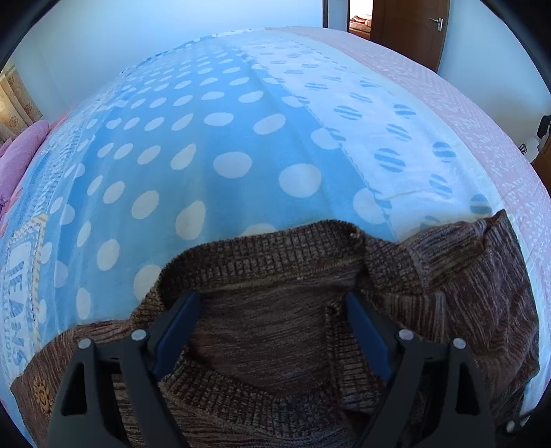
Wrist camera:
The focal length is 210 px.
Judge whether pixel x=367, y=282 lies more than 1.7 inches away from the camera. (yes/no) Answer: Yes.
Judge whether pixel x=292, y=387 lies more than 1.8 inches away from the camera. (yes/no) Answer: Yes.
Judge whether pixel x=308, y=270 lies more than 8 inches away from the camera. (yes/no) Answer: No.
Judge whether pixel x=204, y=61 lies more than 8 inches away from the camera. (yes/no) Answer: Yes.
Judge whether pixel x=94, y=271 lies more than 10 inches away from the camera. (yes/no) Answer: No.
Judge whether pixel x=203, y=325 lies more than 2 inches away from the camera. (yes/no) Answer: Yes.
